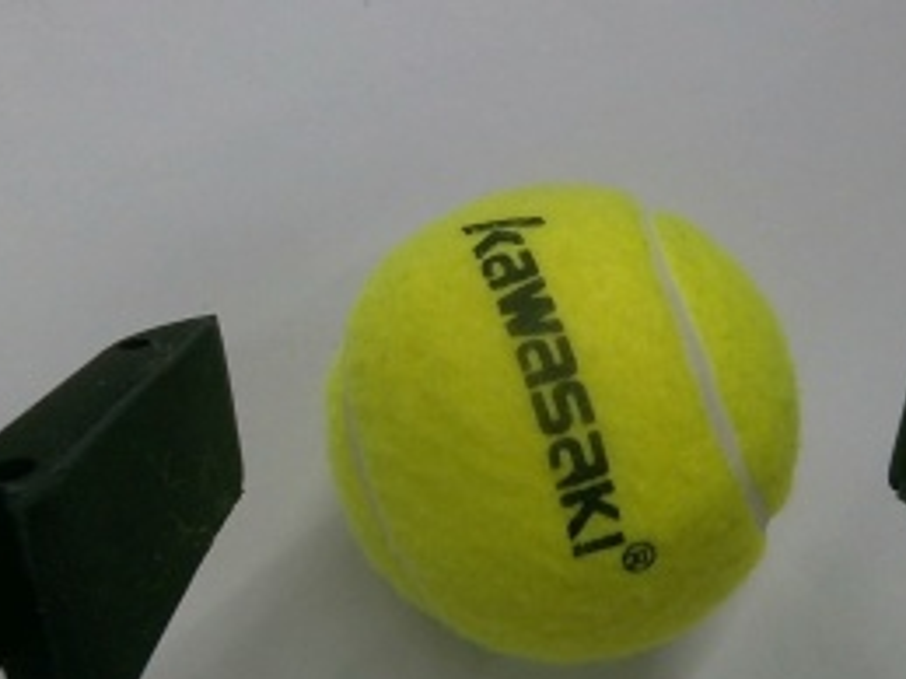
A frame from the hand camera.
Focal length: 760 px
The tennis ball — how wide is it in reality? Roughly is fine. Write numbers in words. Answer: six centimetres
